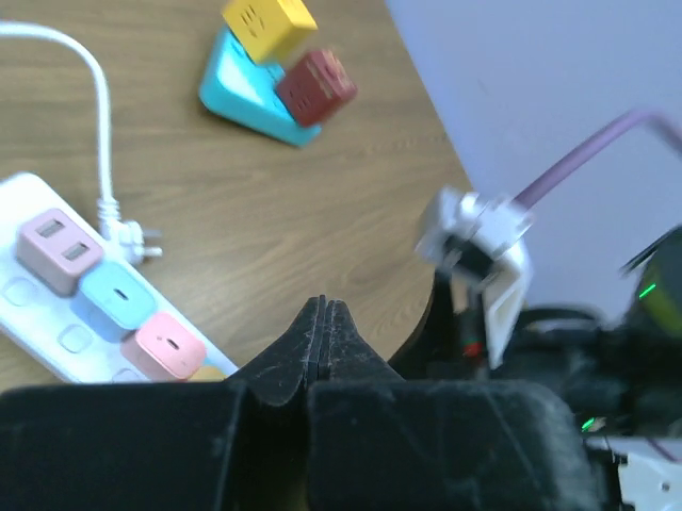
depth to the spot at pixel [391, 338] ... 48.1 cm
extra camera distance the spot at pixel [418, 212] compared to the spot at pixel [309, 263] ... 15.8 cm
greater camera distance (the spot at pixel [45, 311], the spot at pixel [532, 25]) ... the spot at pixel [532, 25]
